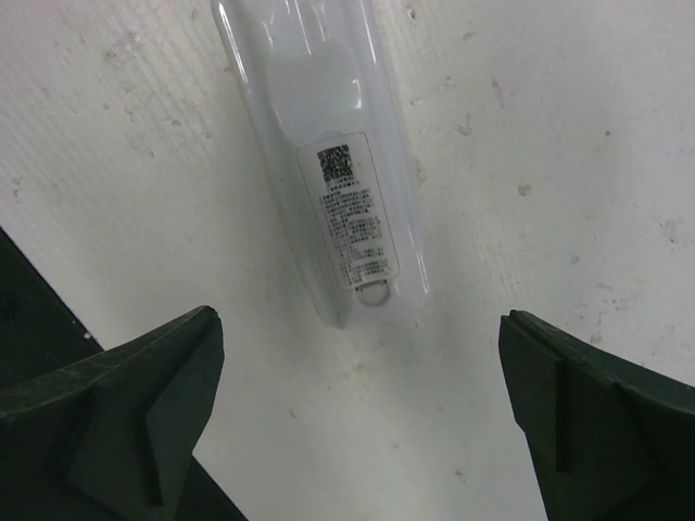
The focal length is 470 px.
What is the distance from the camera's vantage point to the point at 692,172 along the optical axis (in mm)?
191

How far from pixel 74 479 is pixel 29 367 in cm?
16.8

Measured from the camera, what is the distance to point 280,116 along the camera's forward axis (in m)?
0.152

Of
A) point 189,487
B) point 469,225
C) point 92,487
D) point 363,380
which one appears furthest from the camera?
point 189,487

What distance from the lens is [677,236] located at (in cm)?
20.3

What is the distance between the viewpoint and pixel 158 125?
0.173 metres

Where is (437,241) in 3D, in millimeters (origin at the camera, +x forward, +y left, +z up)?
(198, -38, 8)

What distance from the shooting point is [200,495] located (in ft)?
0.829

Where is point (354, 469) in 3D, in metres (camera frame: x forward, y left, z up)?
(0.252, -0.004, -0.112)

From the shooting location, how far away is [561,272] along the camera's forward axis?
0.682ft

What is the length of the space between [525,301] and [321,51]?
5.51 inches

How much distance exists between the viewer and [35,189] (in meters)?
0.180

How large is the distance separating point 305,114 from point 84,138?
0.084 meters

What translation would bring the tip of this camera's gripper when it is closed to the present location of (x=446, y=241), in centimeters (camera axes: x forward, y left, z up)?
(4.9, -3.8, 2.6)

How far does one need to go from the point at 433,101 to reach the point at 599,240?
9.8 cm

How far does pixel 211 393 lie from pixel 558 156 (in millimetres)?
156

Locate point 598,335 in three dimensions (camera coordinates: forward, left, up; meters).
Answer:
(0.224, -0.123, -0.037)

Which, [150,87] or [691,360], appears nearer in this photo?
[150,87]

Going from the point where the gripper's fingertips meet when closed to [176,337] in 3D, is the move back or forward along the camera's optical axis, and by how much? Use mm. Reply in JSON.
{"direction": "back", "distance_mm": 32}

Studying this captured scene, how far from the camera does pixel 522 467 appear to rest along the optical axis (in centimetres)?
26.0

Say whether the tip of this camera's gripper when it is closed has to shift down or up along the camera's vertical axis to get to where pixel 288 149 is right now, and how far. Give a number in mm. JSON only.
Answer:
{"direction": "up", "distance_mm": 55}

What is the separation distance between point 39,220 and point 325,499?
0.646ft

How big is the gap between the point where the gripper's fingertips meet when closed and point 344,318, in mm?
41

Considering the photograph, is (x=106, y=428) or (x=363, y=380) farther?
(x=363, y=380)

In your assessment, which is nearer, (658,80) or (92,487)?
(92,487)

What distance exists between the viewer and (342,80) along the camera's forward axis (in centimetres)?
14.9

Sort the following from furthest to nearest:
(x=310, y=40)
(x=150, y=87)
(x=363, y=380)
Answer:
(x=363, y=380), (x=150, y=87), (x=310, y=40)
